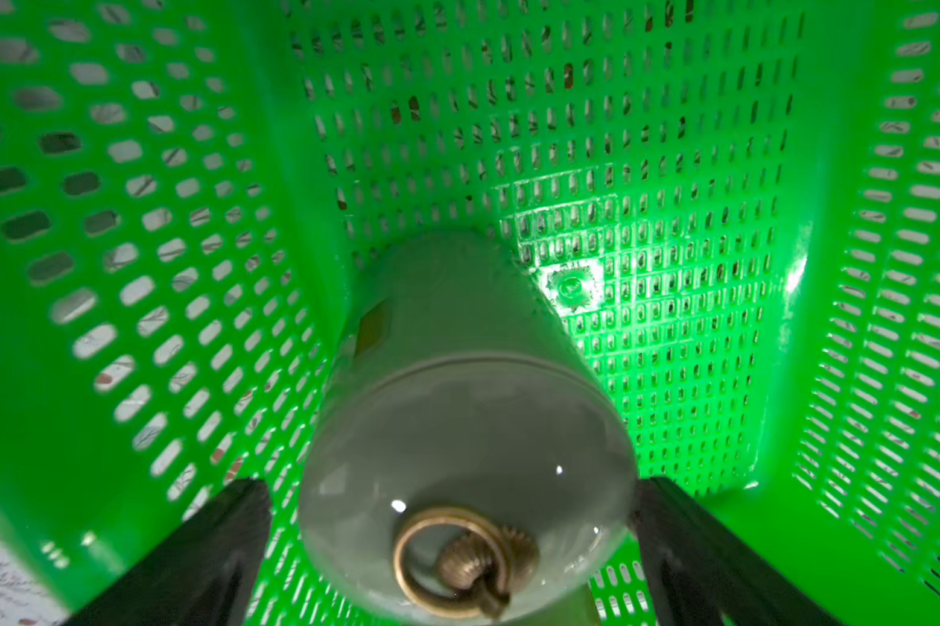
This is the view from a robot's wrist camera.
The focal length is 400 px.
If I pad the canvas so the basket @ (660, 100) ends up centred, which side needs the extra padding, right or left?
Right
Scanning this image left to right, as in English, would you reach the basket @ (660, 100) after or before the centre?
After
